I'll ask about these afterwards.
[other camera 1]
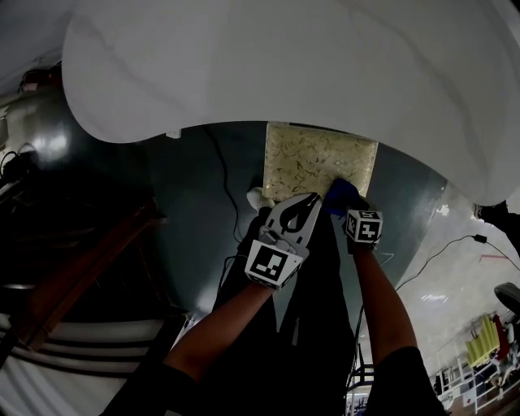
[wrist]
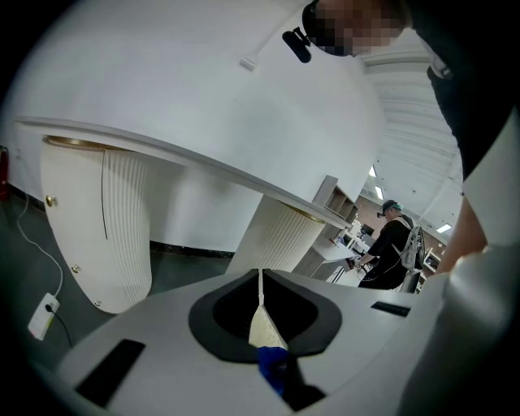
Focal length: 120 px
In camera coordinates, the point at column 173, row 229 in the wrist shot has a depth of 69.1 cm.
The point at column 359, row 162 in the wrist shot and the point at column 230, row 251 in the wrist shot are 162.6 cm apart.
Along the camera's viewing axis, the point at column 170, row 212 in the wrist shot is 63.9 cm out.
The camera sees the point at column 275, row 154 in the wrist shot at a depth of 71.3 cm.
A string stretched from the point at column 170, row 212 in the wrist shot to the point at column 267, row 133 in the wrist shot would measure 73.7 cm.
